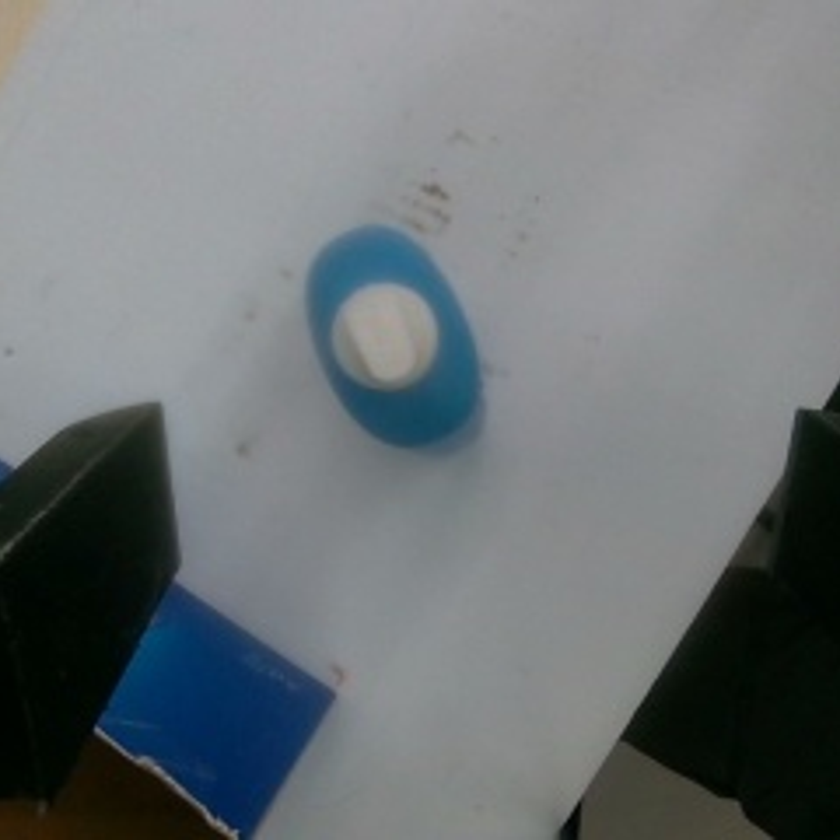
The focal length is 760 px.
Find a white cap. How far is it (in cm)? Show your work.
Location: (386, 330)
Edge pixels: (385, 285), (385, 390)
Size in pixels = 390 - 285 = 105 px
True size ≈ 3.3 cm
Depth = focal length * true size / size in pixels = 760 * 3.3 / 105 = 23.9 cm
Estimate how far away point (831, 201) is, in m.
0.403
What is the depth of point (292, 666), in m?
0.418
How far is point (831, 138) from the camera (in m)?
0.404
